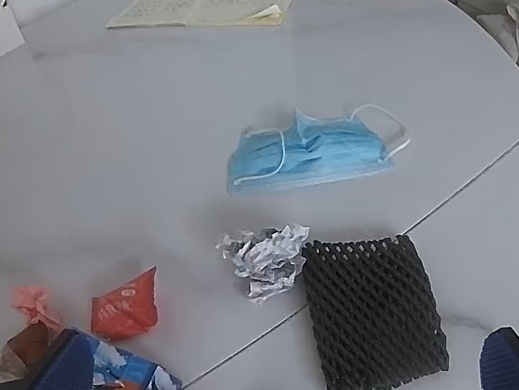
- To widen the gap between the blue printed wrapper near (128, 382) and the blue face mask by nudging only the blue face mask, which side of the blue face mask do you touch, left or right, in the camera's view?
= left
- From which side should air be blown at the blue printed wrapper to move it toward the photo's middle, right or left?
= left
